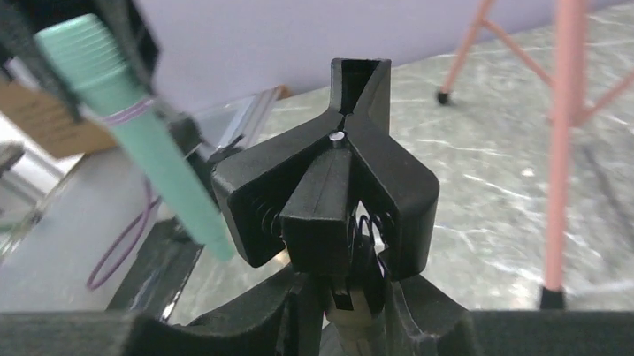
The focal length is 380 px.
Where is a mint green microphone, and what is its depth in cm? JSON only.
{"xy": [77, 43], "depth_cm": 25.0}
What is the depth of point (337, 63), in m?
0.120
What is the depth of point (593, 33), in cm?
55.2
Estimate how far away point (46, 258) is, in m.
0.676
